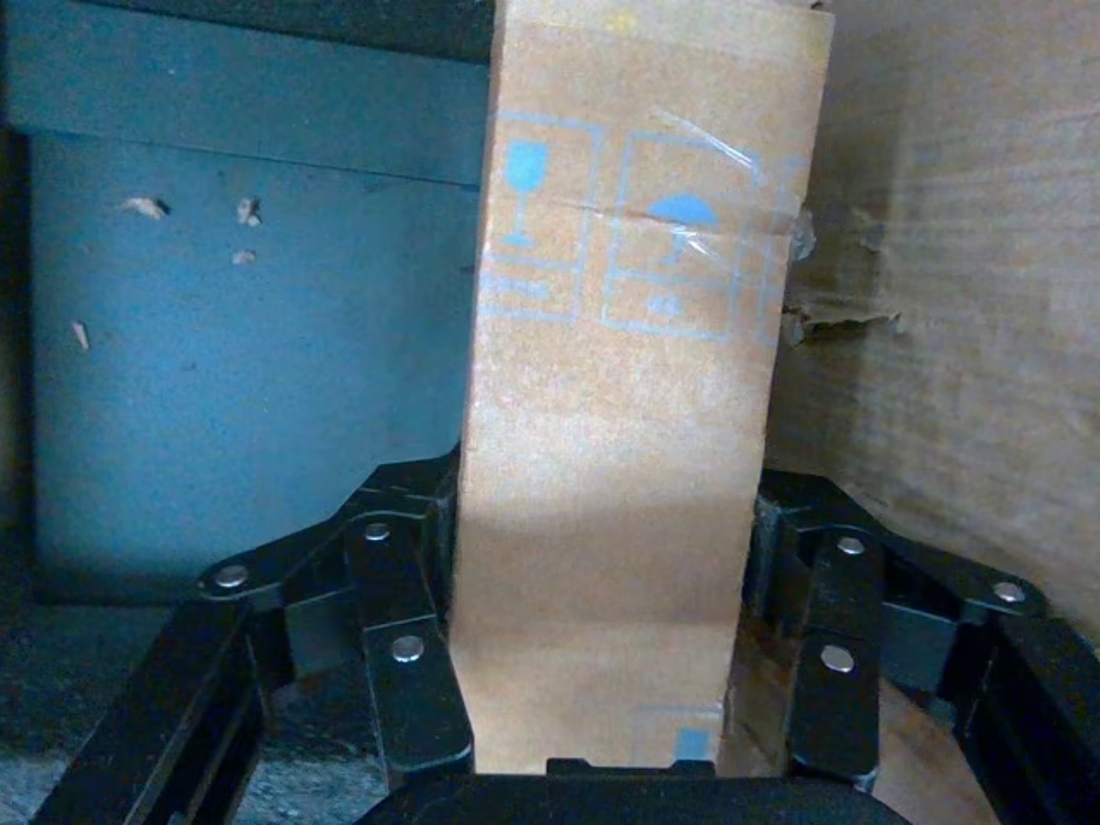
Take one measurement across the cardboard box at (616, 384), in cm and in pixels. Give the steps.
True size ≈ 4.9 cm
Opposite edges: (471, 373), (765, 396)
Size in the image = √((765 - 471)² + (396 - 373)²) = 295 px
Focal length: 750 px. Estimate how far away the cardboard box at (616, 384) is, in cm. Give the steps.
Distance = focal length · true size / size in the image = 750 · 4.9 / 295 = 12.5 cm
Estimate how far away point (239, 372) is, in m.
0.284
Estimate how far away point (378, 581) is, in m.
0.103
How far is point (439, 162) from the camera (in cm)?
26.4
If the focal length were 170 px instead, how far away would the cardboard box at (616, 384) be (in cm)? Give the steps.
Distance = focal length · true size / size in the image = 170 · 4.9 / 295 = 2.8 cm
